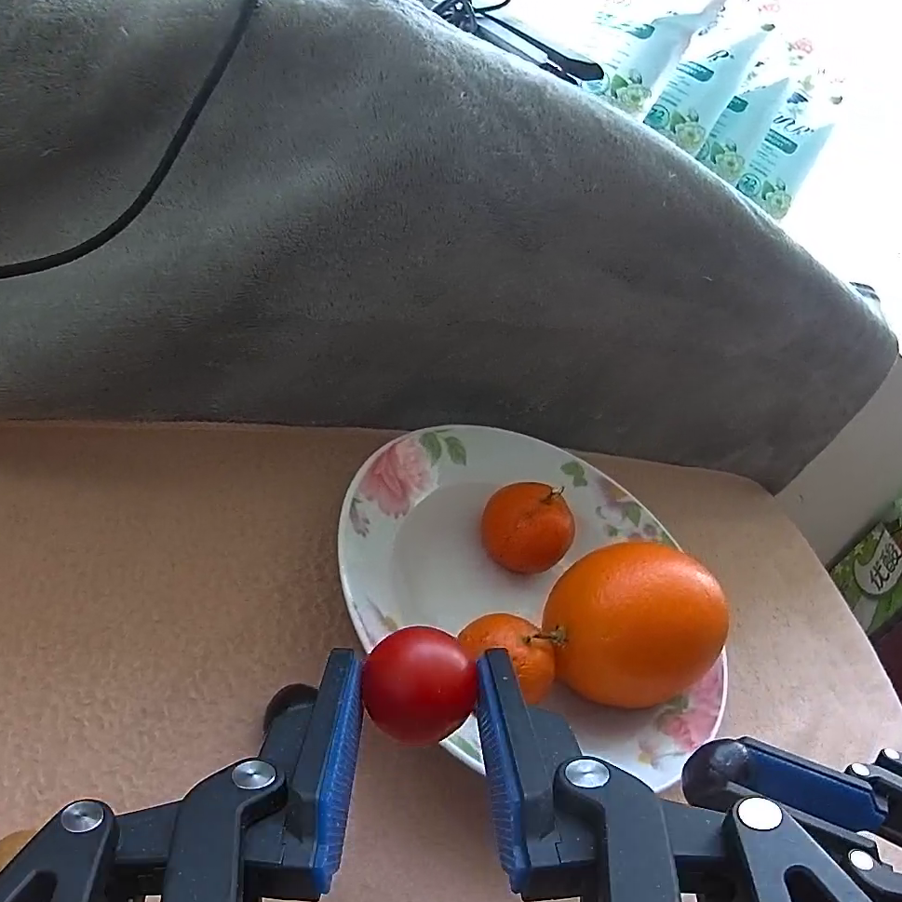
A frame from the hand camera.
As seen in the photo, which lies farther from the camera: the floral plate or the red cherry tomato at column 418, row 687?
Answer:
The floral plate.
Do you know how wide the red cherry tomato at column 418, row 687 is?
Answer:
About 2.4 centimetres.
